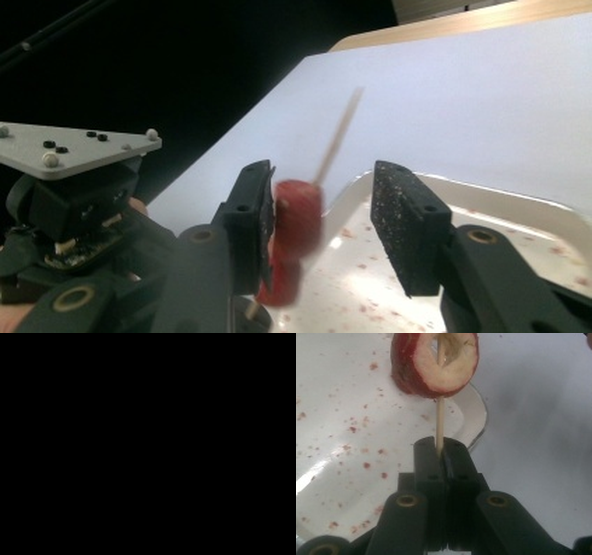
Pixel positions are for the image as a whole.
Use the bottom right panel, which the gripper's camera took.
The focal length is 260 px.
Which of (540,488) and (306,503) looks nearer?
(306,503)

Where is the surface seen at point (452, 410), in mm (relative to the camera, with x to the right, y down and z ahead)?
(6, -24, 195)

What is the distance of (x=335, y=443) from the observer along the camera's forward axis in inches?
5.36

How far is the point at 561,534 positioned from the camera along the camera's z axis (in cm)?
19.2

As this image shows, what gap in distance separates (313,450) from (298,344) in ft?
0.249

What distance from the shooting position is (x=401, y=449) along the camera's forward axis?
156mm

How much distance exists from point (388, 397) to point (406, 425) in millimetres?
23

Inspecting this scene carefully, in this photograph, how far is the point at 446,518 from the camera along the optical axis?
7.9cm

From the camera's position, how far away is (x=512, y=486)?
0.630ft

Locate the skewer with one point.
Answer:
(437, 427)

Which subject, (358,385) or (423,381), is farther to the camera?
(358,385)

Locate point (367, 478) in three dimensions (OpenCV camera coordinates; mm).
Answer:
(-41, 18, 136)

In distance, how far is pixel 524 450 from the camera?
0.218 m

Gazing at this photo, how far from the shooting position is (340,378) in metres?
0.158

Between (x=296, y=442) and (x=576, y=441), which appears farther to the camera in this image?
(x=576, y=441)

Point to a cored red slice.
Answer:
[434,351]

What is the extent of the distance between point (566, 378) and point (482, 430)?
19.7 centimetres

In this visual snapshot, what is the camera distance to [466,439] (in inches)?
7.15

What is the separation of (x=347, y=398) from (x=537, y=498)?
5.85 inches
